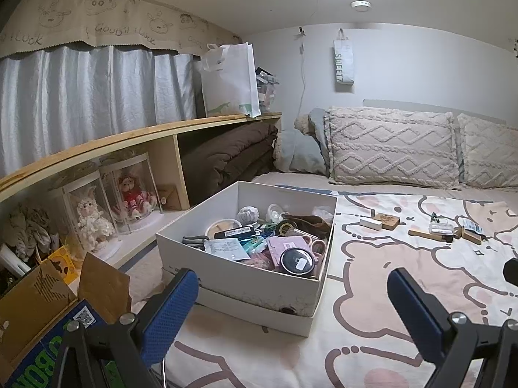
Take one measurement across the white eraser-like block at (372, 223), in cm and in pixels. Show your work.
Actual size: about 6.7 cm
Edge pixels: (359, 220), (382, 227)
Apparent size = sqrt((382 - 359)^2 + (227 - 220)^2) = 24 px
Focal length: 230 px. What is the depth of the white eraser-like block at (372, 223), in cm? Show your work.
Depth = focal length * actual size / apparent size = 230 * 6.7 / 24 = 64.2 cm
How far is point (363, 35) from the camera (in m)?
1.113
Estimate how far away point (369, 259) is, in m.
0.468
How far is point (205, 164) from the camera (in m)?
0.692
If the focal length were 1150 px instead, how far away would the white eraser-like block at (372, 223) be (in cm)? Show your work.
Depth = focal length * actual size / apparent size = 1150 * 6.7 / 24 = 321.0 cm
